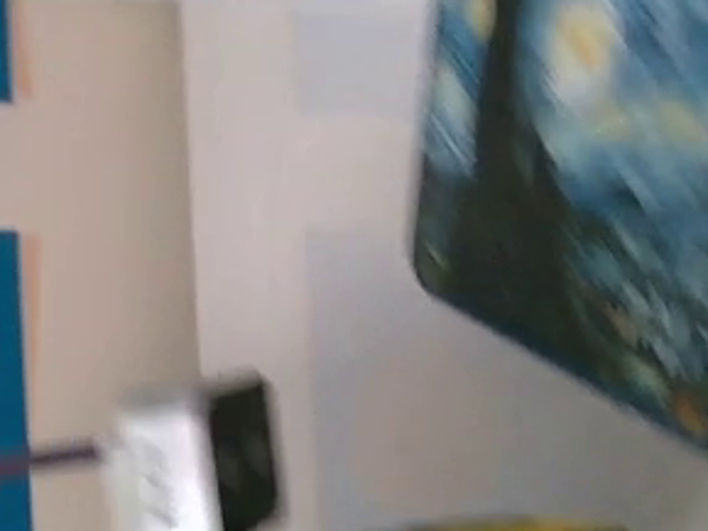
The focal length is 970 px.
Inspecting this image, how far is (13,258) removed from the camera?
77.2 cm

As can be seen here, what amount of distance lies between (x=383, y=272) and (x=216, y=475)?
0.717 feet

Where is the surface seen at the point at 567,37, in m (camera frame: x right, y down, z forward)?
(0.040, -0.043, 0.192)

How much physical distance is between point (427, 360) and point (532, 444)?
79 mm

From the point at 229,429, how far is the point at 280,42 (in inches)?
14.46

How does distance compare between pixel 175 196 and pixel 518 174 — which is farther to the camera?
pixel 175 196

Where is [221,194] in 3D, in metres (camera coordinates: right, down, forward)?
(-0.094, -0.049, 0.681)

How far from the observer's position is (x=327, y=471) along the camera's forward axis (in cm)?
50.1

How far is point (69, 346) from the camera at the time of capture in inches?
30.62

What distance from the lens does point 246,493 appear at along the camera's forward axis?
246mm

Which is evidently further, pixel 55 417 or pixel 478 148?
pixel 55 417

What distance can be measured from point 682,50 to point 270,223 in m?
0.433

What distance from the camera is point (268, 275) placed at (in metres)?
0.590

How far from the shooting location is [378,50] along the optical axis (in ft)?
1.459

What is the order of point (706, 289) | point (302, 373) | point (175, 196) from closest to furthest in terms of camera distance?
point (706, 289)
point (302, 373)
point (175, 196)

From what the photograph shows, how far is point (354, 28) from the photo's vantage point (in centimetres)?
47.1

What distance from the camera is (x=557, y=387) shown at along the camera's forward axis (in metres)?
0.319

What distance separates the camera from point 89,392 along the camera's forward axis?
778 mm

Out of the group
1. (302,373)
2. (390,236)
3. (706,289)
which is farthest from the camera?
(302,373)

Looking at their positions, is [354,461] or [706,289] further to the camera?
[354,461]

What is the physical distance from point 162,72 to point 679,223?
0.740 metres

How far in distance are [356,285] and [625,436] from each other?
200 millimetres

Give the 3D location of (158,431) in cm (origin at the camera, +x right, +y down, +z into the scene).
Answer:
(-4.9, 4.2, 23.6)
